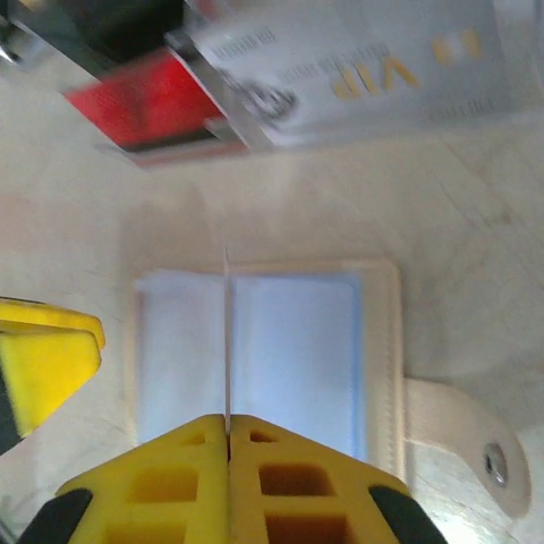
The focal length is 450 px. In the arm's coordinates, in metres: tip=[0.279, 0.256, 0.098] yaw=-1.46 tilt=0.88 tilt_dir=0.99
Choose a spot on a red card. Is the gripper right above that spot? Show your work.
Red card: pixel (161, 100)
Spot straight below the gripper: (393, 383)
Gap right in the image ≈ -0.081 m
Gap up in the image ≈ 0.115 m
Image right, in the arm's axes = (cos(yaw), sin(yaw)) = (cos(-1.46), sin(-1.46)) = (0.111, -0.994)
Image up, in the arm's axes = (-sin(yaw), cos(yaw)) = (0.994, 0.111)
Move = gap right × image right + gap up × image up = -0.081 × (0.111, -0.994) + 0.115 × (0.994, 0.111) = (0.105, 0.093) m
Target = tip + move = (0.279, 0.256) + (0.105, 0.093) = (0.384, 0.349) m
Distance to move = √(0.105² + 0.093²) = 0.140 m
Lined up (within 0.02 m)? 0.140 ≥ 0.02, so no
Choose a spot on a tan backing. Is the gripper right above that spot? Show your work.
Tan backing: pixel (383, 363)
Spot straight below the gripper: (393, 383)
Gap right in the image ≈ -0.003 m
Gap up in the image ≈ 0.007 m
Image right, in the arm's axes = (cos(yaw), sin(yaw)) = (cos(-1.46), sin(-1.46)) = (0.111, -0.994)
Image up, in the arm's axes = (-sin(yaw), cos(yaw)) = (0.994, 0.111)
Move = gap right × image right + gap up × image up = -0.003 × (0.111, -0.994) + 0.007 × (0.994, 0.111) = (0.007, 0.004) m
Target = tip + move = (0.279, 0.256) + (0.007, 0.004) = (0.286, 0.260) m
Distance to move = √(0.007² + 0.004²) = 0.008 m
Lined up (within 0.02 m)? 0.008 < 0.02, so yes
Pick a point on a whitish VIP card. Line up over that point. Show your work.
Whitish VIP card: pixel (374, 62)
Spot straight below the gripper: (393, 383)
Gap right in the image ≈ 0.012 m (measured in the arm's xy plane; from this camera angle, the point appears left of the landing spot)
Gap up in the image ≈ 0.097 m
Image right, in the arm's axes = (cos(yaw), sin(yaw)) = (cos(-1.46), sin(-1.46)) = (0.111, -0.994)
Image up, in the arm's axes = (-sin(yaw), cos(yaw)) = (0.994, 0.111)
Move = gap right × image right + gap up × image up = 0.012 × (0.111, -0.994) + 0.097 × (0.994, 0.111) = (0.098, -0.001) m
Target = tip + move = (0.279, 0.256) + (0.098, -0.001) = (0.377, 0.255) m
Distance to move = √(0.098² + (-0.001)²) = 0.098 m
Lined up before moving (within 0.02 m)? 0.098 ≥ 0.02, so no
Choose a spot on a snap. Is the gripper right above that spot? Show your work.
Snap: pixel (498, 462)
Spot straight below the gripper: (393, 383)
Gap right in the image ≈ 0.030 m
Gap up in the image ≈ -0.020 m
Image right, in the arm's axes = (cos(yaw), sin(yaw)) = (cos(-1.46), sin(-1.46)) = (0.111, -0.994)
Image up, in the arm's axes = (-sin(yaw), cos(yaw)) = (0.994, 0.111)
Move = gap right × image right + gap up × image up = 0.030 × (0.111, -0.994) + (-0.020) × (0.994, 0.111) = (-0.017, -0.032) m
Target = tip + move = (0.279, 0.256) + (-0.017, -0.032) = (0.262, 0.224) m
Distance to move = √((-0.017)² + (-0.032)²) = 0.036 m
Lined up (within 0.02 m)? 0.036 ≥ 0.02, so no
